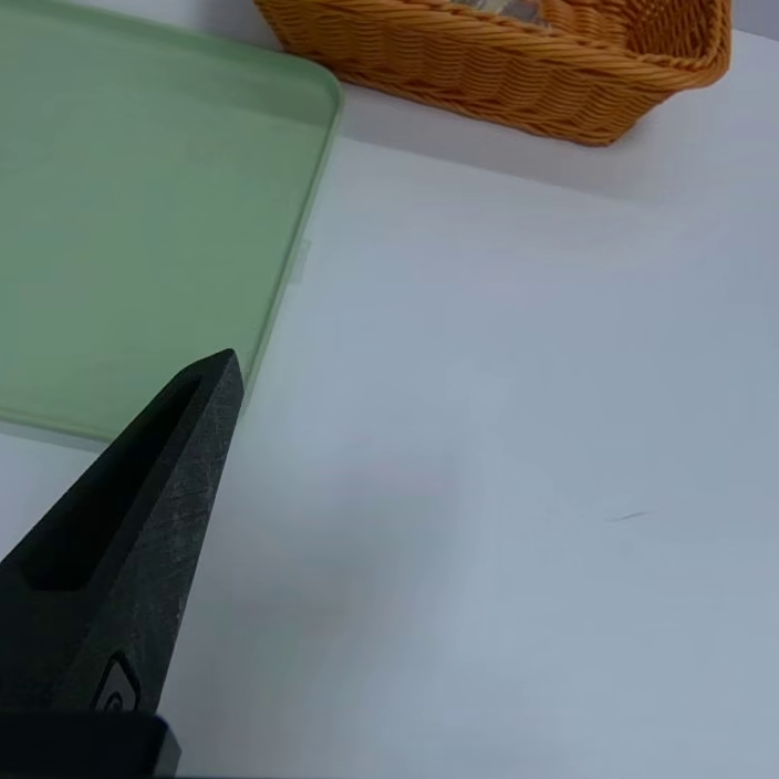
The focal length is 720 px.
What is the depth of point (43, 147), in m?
0.39
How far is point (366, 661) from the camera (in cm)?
30.4
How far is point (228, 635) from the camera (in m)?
0.30
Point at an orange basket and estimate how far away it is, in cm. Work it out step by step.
Position in the image: (563, 81)
Opposite edges: (335, 73), (723, 73)
Size in pixels = 723 − 335 = 388 px
Actual size ≈ 22.7 cm
Distance from the camera = focal length × actual size / size in pixels = 720 × 22.7 / 388 = 42.1 cm
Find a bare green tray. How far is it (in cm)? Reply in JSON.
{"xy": [28, 164], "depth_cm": 38.4}
